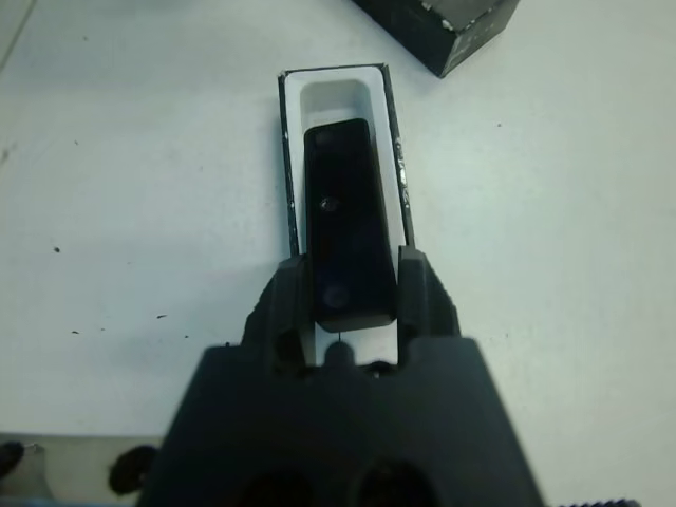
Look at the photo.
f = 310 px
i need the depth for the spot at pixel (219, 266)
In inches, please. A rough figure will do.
Estimated at 6 in.
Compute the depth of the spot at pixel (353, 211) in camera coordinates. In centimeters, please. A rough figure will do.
Maybe 12 cm.
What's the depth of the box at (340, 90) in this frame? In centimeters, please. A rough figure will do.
Estimated at 15 cm.
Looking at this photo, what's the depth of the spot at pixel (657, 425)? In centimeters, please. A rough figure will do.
Approximately 14 cm.
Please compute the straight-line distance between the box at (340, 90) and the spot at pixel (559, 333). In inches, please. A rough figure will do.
Looks like 6 in.
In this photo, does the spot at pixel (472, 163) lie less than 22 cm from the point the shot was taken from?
yes
